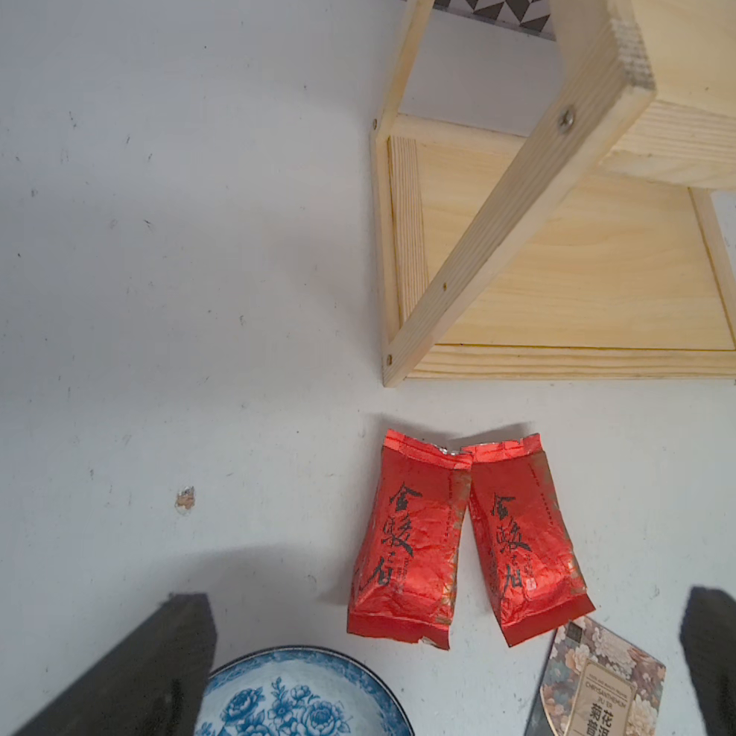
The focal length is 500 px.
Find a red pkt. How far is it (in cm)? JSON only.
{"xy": [523, 538], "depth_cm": 28.7}
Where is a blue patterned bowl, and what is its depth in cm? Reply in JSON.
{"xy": [289, 690], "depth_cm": 23.5}
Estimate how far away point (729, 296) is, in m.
0.414
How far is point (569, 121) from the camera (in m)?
0.129
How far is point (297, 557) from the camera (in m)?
0.268
